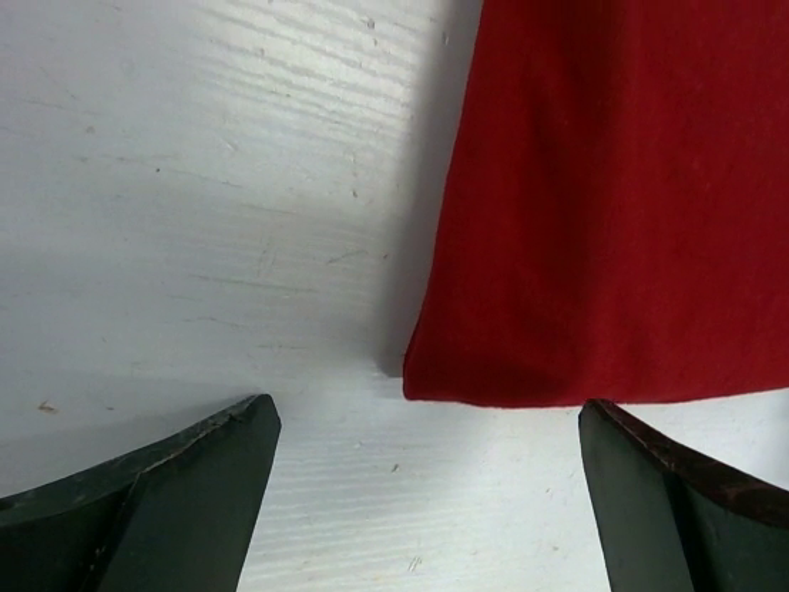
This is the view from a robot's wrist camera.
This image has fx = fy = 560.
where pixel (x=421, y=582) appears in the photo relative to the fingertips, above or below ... Below
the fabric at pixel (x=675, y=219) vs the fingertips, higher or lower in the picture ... Higher
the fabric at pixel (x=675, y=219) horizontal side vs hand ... Right
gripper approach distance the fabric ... 6.0cm
